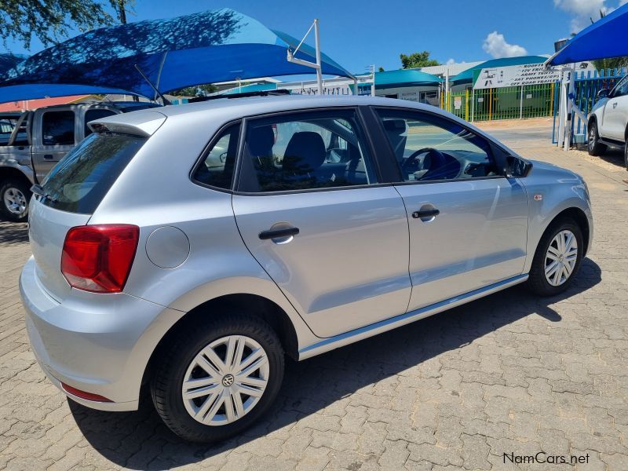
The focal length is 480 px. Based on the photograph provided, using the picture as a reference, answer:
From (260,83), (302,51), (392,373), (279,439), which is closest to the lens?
(279,439)

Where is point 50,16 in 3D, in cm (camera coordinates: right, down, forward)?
(-545, -454, 996)

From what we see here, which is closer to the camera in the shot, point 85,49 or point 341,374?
point 341,374

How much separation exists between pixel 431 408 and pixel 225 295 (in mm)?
1362

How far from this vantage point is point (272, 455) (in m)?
2.48

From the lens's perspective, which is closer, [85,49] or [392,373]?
[392,373]

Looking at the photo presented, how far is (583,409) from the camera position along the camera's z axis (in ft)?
8.78

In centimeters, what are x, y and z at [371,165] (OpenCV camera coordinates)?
(36, -43, 298)

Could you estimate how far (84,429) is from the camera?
9.07ft

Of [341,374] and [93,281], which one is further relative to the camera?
[341,374]

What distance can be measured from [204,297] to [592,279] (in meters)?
3.83

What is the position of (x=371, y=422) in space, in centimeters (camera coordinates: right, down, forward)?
(32, 104, 268)

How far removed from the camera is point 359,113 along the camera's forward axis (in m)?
3.01

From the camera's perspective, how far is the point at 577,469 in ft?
7.41

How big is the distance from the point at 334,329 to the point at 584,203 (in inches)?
102

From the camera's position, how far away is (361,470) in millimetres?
2340

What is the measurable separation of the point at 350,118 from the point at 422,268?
1.06 metres

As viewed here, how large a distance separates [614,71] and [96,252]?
49.9ft

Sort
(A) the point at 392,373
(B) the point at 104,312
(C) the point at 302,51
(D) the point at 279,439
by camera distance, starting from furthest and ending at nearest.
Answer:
(C) the point at 302,51, (A) the point at 392,373, (D) the point at 279,439, (B) the point at 104,312

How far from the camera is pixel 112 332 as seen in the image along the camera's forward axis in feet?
7.06

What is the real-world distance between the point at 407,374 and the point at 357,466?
2.89ft

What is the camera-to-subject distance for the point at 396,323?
121 inches

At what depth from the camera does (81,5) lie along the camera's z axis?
10.4 metres
